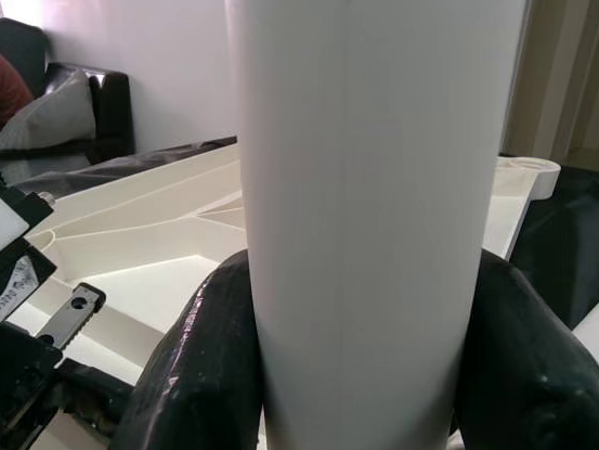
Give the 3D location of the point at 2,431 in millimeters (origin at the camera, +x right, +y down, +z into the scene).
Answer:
(-93, 65, 137)

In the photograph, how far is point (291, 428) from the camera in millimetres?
69

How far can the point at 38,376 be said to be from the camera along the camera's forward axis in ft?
0.474

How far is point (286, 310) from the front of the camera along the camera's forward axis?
0.061m

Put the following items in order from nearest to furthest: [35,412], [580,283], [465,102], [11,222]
[465,102] < [11,222] < [35,412] < [580,283]

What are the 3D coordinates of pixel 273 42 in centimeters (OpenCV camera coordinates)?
(-0.3, -2.3, 5.4)

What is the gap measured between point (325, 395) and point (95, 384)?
0.131 m

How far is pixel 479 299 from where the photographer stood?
0.065 m

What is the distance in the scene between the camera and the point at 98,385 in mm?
161

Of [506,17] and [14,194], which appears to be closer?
[506,17]

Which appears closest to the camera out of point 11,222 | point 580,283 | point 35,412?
point 11,222

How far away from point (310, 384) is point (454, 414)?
0.028 meters

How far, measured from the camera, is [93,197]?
34.4 cm

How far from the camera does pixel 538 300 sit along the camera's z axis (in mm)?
64

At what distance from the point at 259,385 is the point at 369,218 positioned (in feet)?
0.110

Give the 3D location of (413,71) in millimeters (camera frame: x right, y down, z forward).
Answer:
(14, -18, 51)

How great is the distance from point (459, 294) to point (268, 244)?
1.11 inches

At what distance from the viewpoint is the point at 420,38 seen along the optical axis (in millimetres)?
51

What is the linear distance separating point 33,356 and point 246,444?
0.389 ft

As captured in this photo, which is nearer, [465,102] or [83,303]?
[465,102]

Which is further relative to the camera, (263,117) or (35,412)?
(35,412)

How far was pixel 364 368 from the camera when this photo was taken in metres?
0.060
